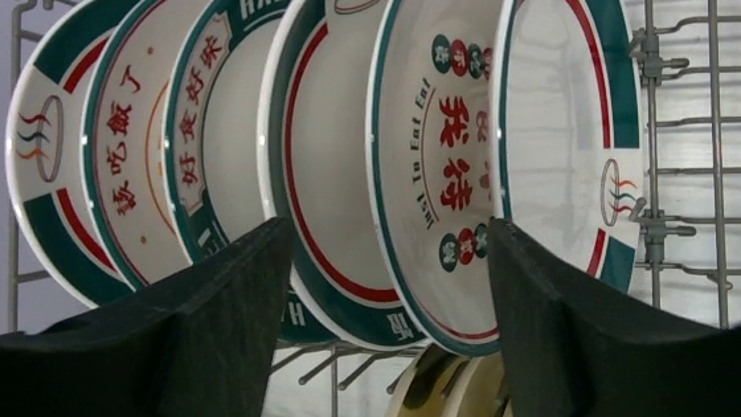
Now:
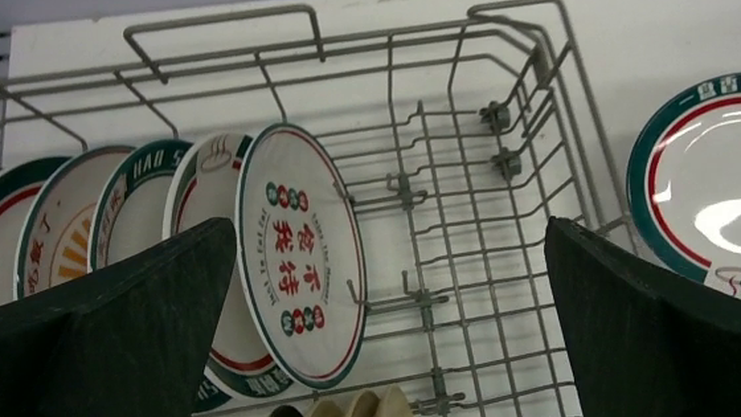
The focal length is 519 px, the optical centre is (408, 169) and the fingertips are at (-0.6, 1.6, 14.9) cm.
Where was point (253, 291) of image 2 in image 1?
[387, 215]
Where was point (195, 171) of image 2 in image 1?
[323, 12]
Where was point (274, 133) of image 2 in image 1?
out of view
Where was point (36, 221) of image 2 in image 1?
[110, 79]
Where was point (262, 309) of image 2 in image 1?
[400, 236]
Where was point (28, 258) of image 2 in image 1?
[103, 131]
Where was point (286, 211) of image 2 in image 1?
[462, 80]
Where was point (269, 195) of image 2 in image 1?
[436, 56]
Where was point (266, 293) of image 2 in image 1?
[420, 211]
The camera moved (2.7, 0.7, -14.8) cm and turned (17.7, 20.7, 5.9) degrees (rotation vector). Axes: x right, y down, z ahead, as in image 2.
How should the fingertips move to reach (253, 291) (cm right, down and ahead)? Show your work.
Match in image 1: (387, 215)
Lens distortion: small
Corrected for the turn = (387, 215) rotated by (-17.7, -20.7, -5.9) degrees = (191, 414)
Disparity in y = 414 - 291 = 123 px
Pixels from centre = 414 - 169 = 245 px
Depth = (focal length × move down - pixels from centre × move ahead) / disparity = (519 × 0.7 - 245 × (-14.8)) / 123 = (363.3 - (-3626)) / 123 = 3989.3 / 123 = 32.4 cm
Right of the camera = (x - centre x) × depth / focal length = (253 - 408) × 32.4 / 519 = -9.7 cm
Down from the camera = (y - centre y) × depth / focal length = (291 - 169) × 32.4 / 519 = 7.6 cm
Offset = (right, down, depth) - fingertips = (-9.7, 7.6, 32.4) - (-0.6, 1.6, 14.9) = (-9.1, 6.0, 17.5) cm
If I closed now, would that point be between the fingertips? no
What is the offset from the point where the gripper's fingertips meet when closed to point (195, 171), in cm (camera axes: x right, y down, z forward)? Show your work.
Match in image 1: (323, 12)
Lens distortion: small
Corrected for the turn = (323, 12) rotated by (-17.7, -20.7, -5.9) degrees = (107, 189)
Disparity in x = 107 - 195 = -88 px
Pixels from centre = 107 - 408 = -301 px
Depth = (focal length × move right - pixels from centre × move ahead) / disparity = (519 × 2.7 - (-301) × (-14.8)) / (-88) = (1401.3 - 4454.8) / (-88) = -3053.5 / (-88) = 34.7 cm
Right of the camera ≈ -14.4 cm
Down from the camera ≈ 0.1 cm
Offset = (right, down, depth) - fingertips = (-14.4, 0.1, 34.7) - (-0.6, 1.6, 14.9) = (-13.8, -1.5, 19.8) cm
If I closed now, would that point be between the fingertips? no
